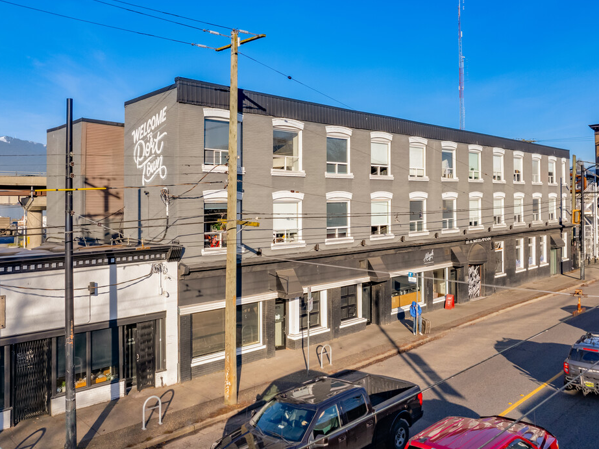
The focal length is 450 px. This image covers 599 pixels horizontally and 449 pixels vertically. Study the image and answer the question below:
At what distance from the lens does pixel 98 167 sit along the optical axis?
71.8ft

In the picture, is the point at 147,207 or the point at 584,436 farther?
the point at 147,207

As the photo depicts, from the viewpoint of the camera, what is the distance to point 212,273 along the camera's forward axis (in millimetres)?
18039

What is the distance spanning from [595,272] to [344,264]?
3112cm

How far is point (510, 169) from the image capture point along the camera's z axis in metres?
35.6

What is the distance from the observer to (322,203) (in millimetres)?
22325

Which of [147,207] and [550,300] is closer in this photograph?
[147,207]

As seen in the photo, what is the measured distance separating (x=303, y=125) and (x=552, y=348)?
15.1 meters

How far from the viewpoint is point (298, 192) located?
2121 cm

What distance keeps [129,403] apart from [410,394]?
9.30 meters

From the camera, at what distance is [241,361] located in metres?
18.9

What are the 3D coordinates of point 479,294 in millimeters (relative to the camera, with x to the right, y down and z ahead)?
(12970, 5057, 32238)

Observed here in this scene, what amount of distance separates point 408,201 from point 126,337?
56.8ft

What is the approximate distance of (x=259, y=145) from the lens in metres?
19.8

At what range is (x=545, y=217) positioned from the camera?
40.5 metres

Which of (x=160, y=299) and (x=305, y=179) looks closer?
(x=160, y=299)

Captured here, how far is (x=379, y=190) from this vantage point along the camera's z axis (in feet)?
82.2

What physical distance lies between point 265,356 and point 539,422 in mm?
10924

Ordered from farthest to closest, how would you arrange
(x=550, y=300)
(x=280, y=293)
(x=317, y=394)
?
(x=550, y=300)
(x=280, y=293)
(x=317, y=394)

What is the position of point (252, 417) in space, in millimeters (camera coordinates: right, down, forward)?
(-1106, 4588, 10899)

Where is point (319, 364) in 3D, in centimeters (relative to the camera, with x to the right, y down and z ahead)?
(83, 571, 1862)

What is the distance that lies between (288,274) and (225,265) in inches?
125

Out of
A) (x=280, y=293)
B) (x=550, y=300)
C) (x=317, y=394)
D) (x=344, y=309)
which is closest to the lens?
(x=317, y=394)
